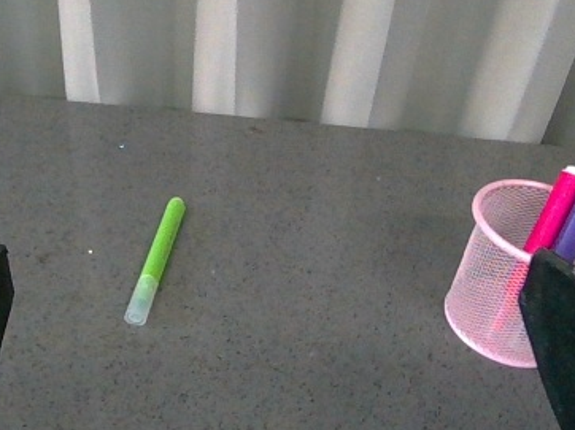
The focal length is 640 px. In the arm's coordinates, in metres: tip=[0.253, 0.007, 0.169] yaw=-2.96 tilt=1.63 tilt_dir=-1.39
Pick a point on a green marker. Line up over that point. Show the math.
Green marker: at (137, 310)
Where the gripper would land: below the picture
Offset right in the picture ~ -0.047 m
Offset up in the picture ~ 0.265 m
Picture right, in the arm's axes = (cos(yaw), sin(yaw)) = (cos(-2.96), sin(-2.96)) = (-0.984, -0.181)
Picture up, in the arm's axes = (-sin(yaw), cos(yaw)) = (0.181, -0.984)
Move = offset right * picture right + offset up * picture up = -0.047 * (-0.984, -0.181) + 0.265 * (0.181, -0.984) = (0.094, -0.252) m
Target = tip + move = (0.253, 0.007) + (0.094, -0.252) = (0.347, -0.245) m
Distance to move = sqrt(0.094**2 + (-0.252)**2) = 0.269 m
Lined up before the move (within 0.02 m)? 0.269 >= 0.02, so no
